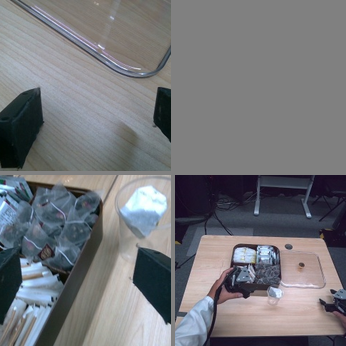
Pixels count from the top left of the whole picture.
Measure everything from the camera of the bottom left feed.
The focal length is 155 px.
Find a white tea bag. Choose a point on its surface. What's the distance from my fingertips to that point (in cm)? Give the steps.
Where the fingertips would meet: pixel (80, 263), depth ≈ 11.2 cm
White tea bag: pixel (145, 207), depth ≈ 16.5 cm
Forward = object depth - fingertip depth = 16.5 - 11.2 = 5.3 cm
Right of the fingertips ≈ 7.4 cm
Down from the fingertips ≈ -5.9 cm
Total distance = sqrt(forward^2 + right^2 + down^2) = sqrt(5.3^2 + 7.4^2 + (-5.9)^2) = 10.8 cm
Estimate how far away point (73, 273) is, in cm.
17.6
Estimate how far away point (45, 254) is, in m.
0.194
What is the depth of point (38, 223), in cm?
21.4
